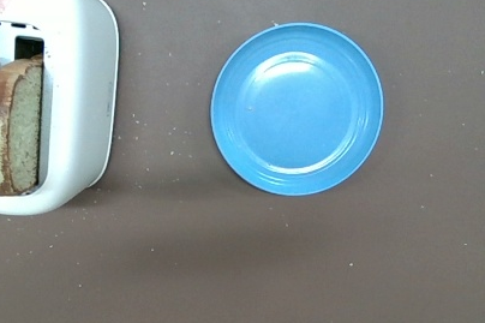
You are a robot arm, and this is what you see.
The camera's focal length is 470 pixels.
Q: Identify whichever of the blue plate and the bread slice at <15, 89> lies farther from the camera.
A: Probably the blue plate.
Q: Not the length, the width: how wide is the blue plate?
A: Roughly 196 mm.
